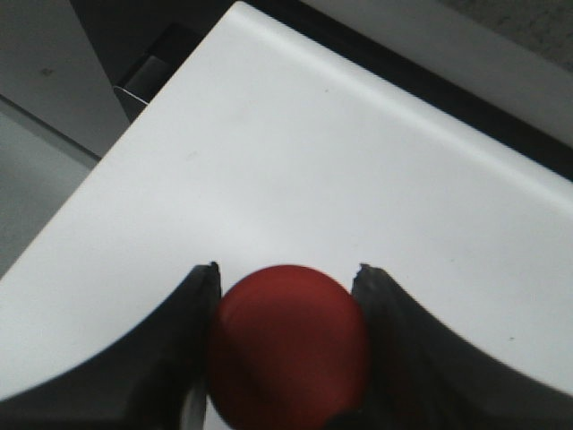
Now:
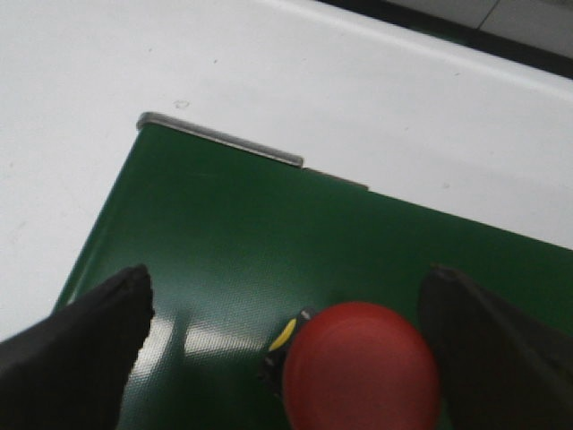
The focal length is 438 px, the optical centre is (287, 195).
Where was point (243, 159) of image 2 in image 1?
out of view
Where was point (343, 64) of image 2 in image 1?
out of view
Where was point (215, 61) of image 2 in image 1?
out of view
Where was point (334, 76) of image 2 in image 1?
out of view
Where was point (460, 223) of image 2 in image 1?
out of view
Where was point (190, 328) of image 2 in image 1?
out of view
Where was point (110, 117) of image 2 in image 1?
out of view
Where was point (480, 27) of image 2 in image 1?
out of view
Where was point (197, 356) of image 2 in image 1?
out of view
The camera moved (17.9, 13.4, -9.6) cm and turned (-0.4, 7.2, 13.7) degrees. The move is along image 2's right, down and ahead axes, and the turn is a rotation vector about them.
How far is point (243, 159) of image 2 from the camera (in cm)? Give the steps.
In image 1: out of view, so can't triangulate
Estimated depth ≈ 20.0 cm
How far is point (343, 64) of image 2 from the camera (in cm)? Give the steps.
In image 1: out of view, so can't triangulate
Estimated depth ≈ 31.1 cm
